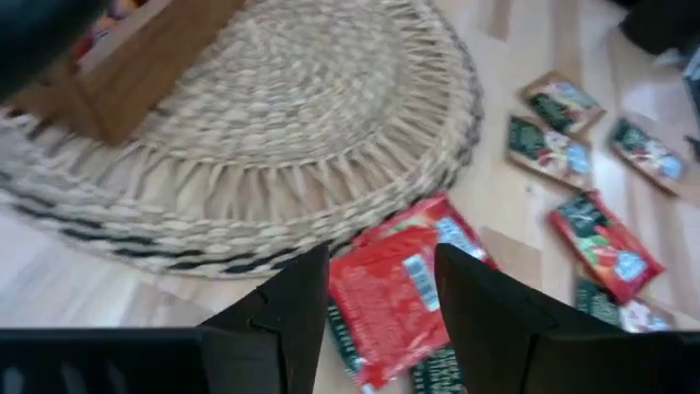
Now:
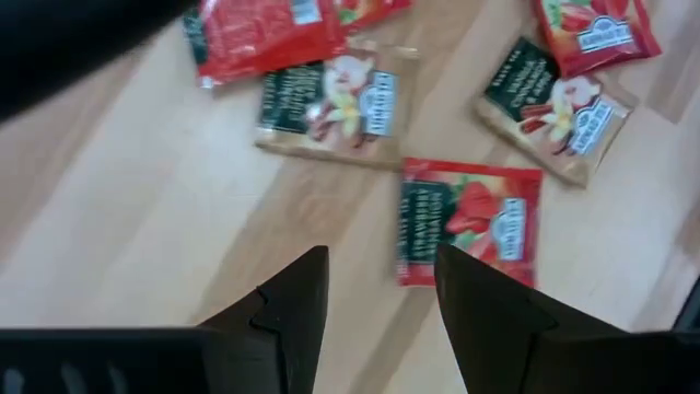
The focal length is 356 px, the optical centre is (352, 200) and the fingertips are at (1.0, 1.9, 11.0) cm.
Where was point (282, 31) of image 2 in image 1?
[420, 320]
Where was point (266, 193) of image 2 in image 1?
out of view
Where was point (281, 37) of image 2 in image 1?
[421, 326]
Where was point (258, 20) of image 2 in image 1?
[398, 315]
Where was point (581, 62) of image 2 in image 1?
[627, 289]
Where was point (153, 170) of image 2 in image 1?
out of view
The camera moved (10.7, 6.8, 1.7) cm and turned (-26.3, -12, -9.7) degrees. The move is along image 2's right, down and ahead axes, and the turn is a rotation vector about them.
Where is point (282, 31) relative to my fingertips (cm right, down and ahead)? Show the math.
Same point in image 1: (420, 320)
Lens distortion: small
Without the rotation = (420, 320) rotated by (26.3, 12, 9.7) degrees = (489, 170)
Shift in x = 489 - 282 = 207 px
Pixels from centre = 489 - 352 = 137 px
Depth = (focal length * move right - pixels from centre * move ahead) / shift = (356 * 10.7 - 137 * 1.7) / 207 = (3809.2 - 232.9) / 207 = 3576.3 / 207 = 17.3 cm
Right of the camera = (x - centre x) * depth / focal length = (282 - 352) * 17.3 / 356 = -3.4 cm
Down from the camera = (y - centre y) * depth / focal length = (31 - 200) * 17.3 / 356 = -8.2 cm
From the fingertips = (right, down, depth) - fingertips = (-3.4, -8.2, 17.3) - (1.0, 1.9, 11.0) = (-4.4, -10.1, 6.3) cm
Would the fingertips close on that exact spot? no
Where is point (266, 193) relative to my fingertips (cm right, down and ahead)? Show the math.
Same point in image 1: out of view, so can't triangulate
Estimated depth ~ 18.0 cm
Right of the camera = (x - centre x) * depth / focal length = (266 - 352) * 18.0 / 356 = -4.3 cm
Down from the camera = (y - centre y) * depth / focal length = (193 - 200) * 18.0 / 356 = -0.4 cm
From the fingertips = (right, down, depth) - fingertips = (-4.3, -0.4, 18.0) - (1.0, 1.9, 11.0) = (-5.3, -2.3, 7.0) cm
Would the fingertips close on that exact spot? no
